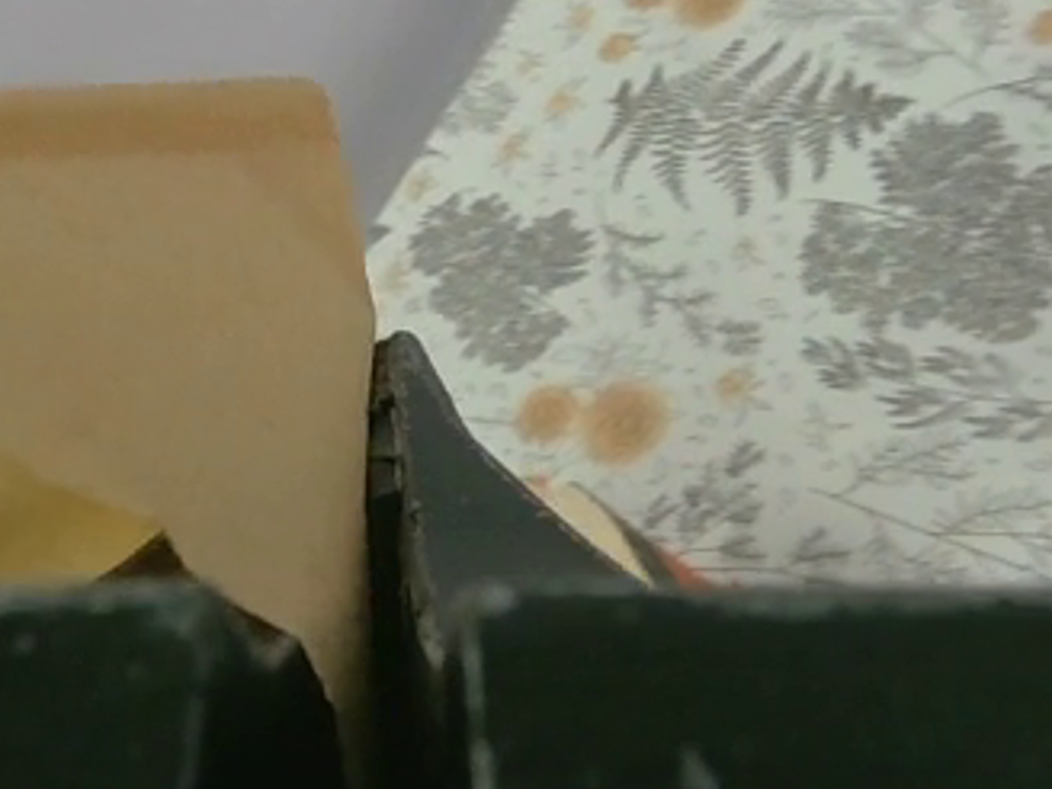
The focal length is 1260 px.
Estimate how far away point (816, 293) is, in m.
0.533
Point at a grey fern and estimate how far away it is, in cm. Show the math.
Position in the image: (745, 117)
Endpoints: (618, 163), (869, 87)
Size in pixels = sqrt((869 - 618)^2 + (163 - 87)^2) = 262 px
Actual size ≈ 12.5 cm
Distance from the camera = focal length * actual size / size in pixels = 1260 * 12.5 / 262 = 60.1 cm
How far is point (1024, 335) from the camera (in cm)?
47.1
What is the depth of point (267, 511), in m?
0.091
